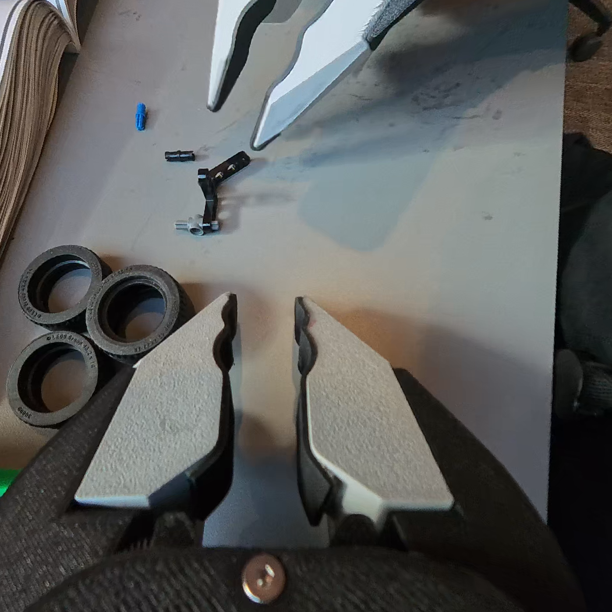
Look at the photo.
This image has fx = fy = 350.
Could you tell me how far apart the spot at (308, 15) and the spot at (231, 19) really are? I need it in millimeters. 114 millimeters
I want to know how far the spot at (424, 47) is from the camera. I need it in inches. 9.2 inches
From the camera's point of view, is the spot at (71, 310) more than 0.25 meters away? No
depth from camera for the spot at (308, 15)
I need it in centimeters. 24.8 centimeters
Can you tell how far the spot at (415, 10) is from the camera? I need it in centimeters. 24.6 centimeters
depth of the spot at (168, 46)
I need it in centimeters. 23.9 centimeters
